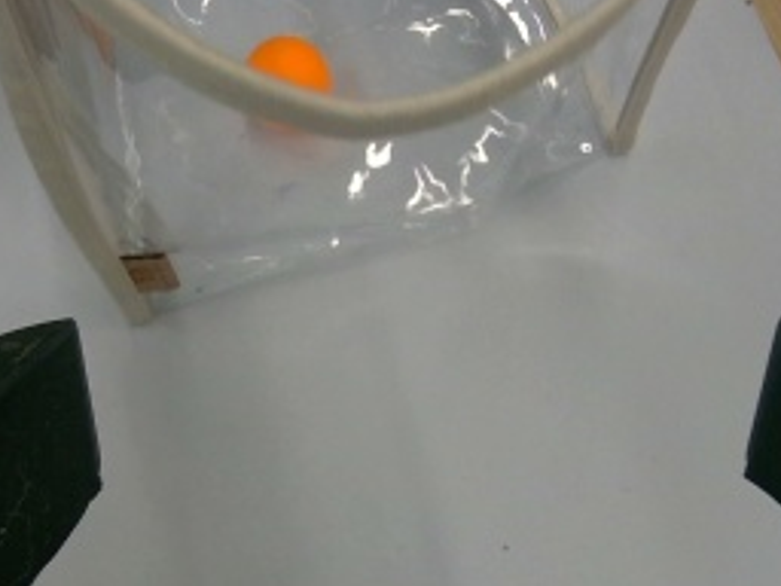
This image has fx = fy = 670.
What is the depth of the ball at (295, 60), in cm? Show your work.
True size ≈ 3.7 cm
Opposite edges: (254, 47), (330, 72)
Size in pixels = √((330 - 254)² + (72 - 47)²) = 80 px
Distance = focal length × true size / size in pixels = 670 × 3.7 / 80 = 31.0 cm
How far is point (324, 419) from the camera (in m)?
0.302
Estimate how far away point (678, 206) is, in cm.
31.3
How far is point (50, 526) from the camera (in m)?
0.077
